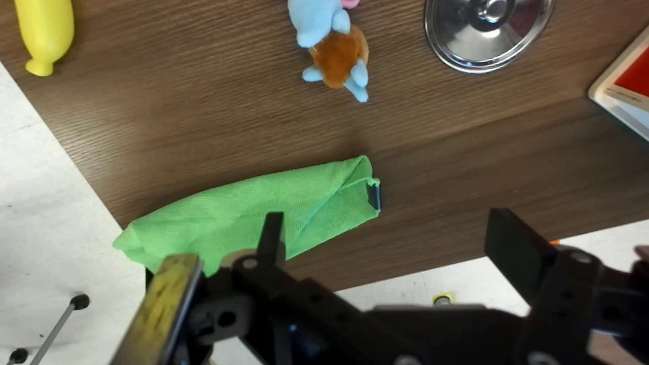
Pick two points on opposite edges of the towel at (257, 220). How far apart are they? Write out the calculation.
Physical span: about 26.9 cm
Edges: (118, 249), (379, 195)
Span in the image = sqrt((379 - 118)^2 + (249 - 195)^2) = 267 px
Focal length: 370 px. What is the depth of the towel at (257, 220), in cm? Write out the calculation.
Depth = focal length * physical span / span in the image = 370 * 26.9 / 267 = 37.3 cm
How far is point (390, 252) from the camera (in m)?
0.41
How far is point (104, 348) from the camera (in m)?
1.58
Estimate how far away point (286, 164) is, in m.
0.35
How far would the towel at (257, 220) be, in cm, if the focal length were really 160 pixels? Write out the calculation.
Depth = focal length * physical span / span in the image = 160 * 26.9 / 267 = 16.1 cm
